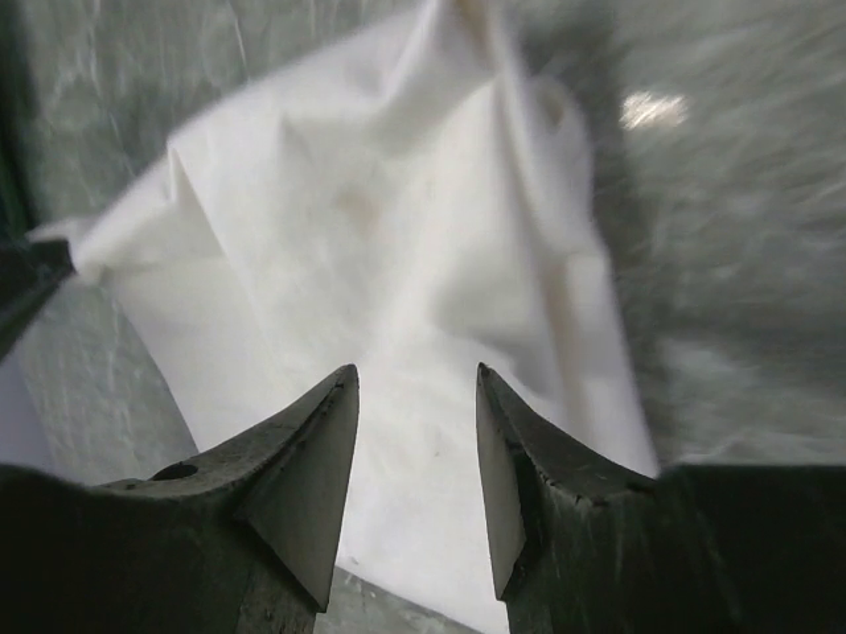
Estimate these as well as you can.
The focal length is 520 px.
Follow the gripper's pointing line: does it get within 1.9 inches of the white cloth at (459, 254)? Return a boolean. -> true
